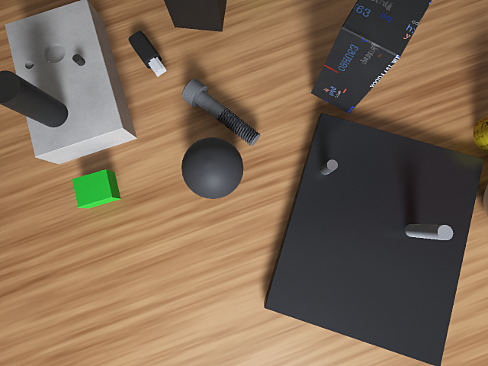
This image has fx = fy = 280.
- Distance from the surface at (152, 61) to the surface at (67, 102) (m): 0.092
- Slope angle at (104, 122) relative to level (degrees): 0
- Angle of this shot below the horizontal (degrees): 82
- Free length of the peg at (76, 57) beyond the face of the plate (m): 0.007
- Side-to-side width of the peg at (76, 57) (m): 0.008
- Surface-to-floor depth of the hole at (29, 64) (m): 0.006
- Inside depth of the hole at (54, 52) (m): 0.004
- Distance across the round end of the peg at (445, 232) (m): 0.012
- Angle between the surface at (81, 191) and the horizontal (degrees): 0
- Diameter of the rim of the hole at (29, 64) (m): 0.009
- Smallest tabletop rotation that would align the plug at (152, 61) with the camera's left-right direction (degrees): 54
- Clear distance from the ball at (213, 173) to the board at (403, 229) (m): 0.056
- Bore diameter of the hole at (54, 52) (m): 0.021
